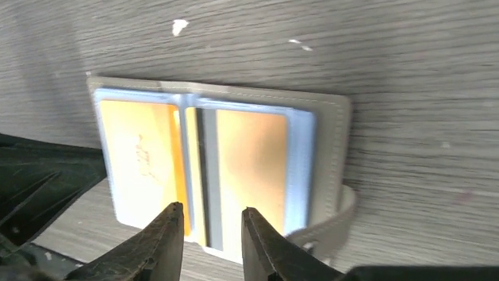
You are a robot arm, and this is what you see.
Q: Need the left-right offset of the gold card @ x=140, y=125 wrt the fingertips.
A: left: 4.2 centimetres
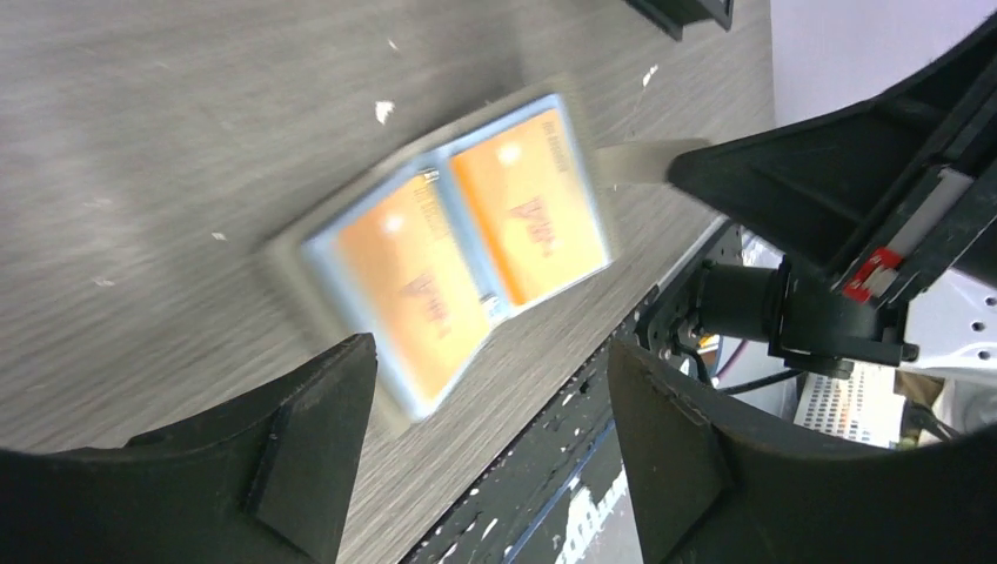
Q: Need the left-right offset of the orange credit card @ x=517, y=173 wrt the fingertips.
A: right: 1.2 centimetres
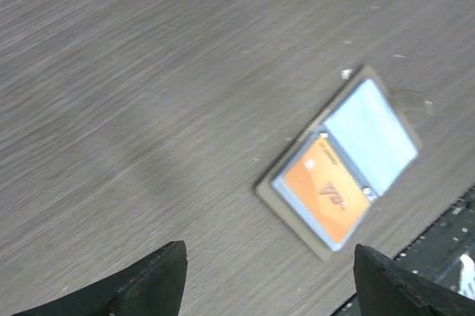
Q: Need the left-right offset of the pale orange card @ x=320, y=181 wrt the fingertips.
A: right: 4.4 centimetres
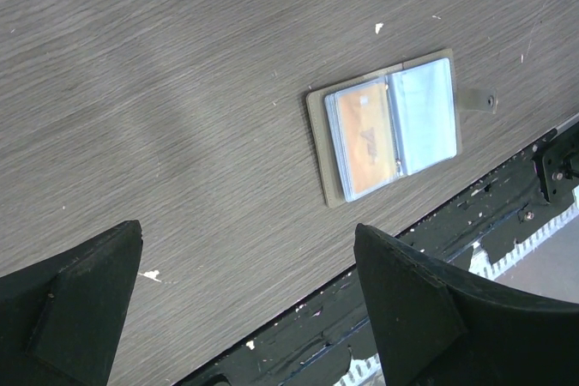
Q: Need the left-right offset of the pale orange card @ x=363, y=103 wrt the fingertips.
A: right: 9.6 centimetres
